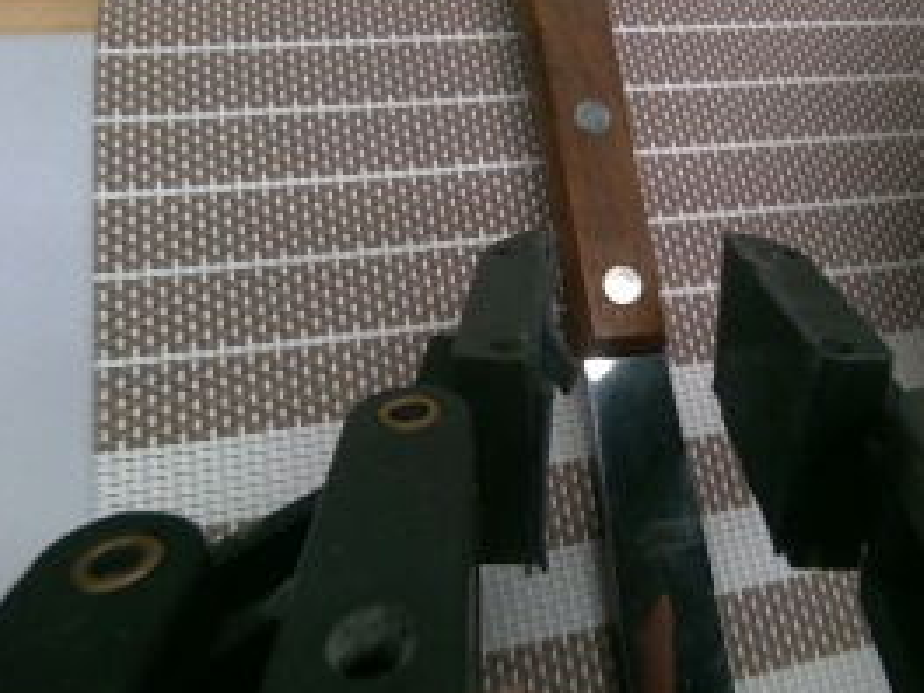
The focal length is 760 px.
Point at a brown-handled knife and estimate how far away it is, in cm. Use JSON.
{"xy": [677, 666], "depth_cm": 10.1}
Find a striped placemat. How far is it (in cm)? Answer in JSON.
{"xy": [320, 155], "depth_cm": 12.2}
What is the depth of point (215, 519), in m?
0.101
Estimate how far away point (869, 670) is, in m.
0.110
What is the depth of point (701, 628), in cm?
10.3
